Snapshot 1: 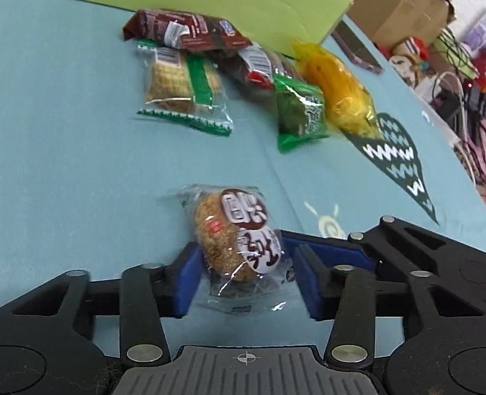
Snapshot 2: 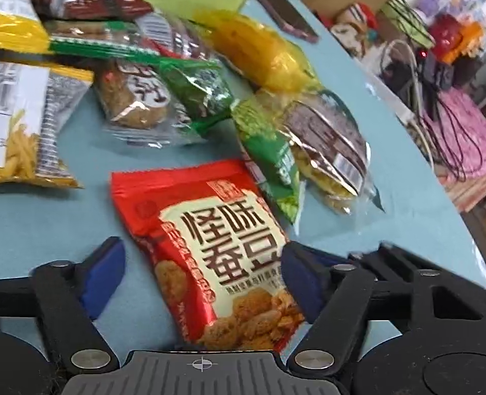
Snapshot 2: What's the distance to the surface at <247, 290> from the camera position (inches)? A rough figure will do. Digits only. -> 6
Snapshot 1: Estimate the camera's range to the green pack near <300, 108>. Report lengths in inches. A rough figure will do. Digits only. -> 9
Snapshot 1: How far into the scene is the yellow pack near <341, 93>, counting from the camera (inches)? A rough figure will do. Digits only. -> 11
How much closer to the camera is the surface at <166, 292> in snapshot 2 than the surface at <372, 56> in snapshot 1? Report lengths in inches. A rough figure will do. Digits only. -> 13
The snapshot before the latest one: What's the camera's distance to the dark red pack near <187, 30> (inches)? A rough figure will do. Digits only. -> 8
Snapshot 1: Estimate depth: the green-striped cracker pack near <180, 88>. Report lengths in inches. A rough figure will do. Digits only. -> 8
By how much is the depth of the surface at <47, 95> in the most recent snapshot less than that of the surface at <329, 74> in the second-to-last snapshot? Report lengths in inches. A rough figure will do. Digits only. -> 6
